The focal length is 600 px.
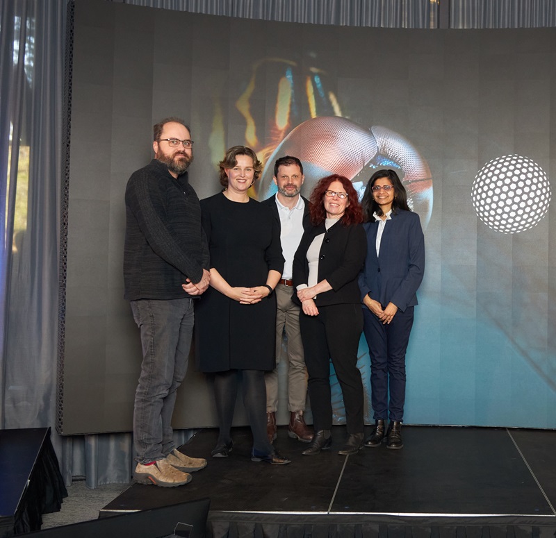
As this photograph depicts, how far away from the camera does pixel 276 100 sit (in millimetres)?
3613

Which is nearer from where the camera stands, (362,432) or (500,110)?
(362,432)

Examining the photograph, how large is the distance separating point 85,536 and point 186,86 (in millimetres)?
2496

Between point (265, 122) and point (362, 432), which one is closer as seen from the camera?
point (362, 432)

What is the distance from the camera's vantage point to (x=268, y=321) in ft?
9.36

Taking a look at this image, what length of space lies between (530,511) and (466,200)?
193 centimetres

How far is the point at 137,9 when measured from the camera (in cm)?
337

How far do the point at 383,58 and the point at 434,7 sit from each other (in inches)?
27.4

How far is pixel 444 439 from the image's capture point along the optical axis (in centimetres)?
332

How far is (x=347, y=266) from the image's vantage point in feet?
9.53

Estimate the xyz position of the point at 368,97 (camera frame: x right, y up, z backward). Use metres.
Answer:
(0.55, 1.05, -3.69)

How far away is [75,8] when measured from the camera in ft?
10.7

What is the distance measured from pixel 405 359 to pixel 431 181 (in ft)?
3.57

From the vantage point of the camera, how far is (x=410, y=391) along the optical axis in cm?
366

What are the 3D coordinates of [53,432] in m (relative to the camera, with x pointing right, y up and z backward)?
(-1.28, -0.93, -3.43)

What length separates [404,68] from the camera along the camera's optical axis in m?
3.70

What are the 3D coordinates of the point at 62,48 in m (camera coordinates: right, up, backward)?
(-1.20, 1.23, -3.37)

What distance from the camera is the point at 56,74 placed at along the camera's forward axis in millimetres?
3359

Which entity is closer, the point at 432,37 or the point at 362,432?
the point at 362,432

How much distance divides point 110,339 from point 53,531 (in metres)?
1.65

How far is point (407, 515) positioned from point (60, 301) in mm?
2161
